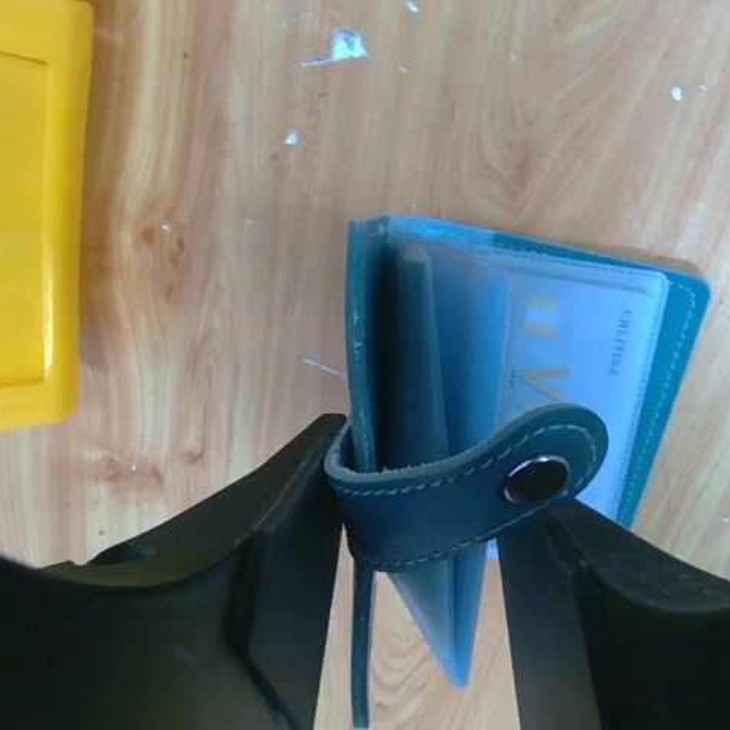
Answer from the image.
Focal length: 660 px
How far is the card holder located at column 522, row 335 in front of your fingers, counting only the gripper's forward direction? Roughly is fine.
4 centimetres
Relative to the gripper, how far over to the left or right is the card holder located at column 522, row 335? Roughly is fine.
3 centimetres to the right
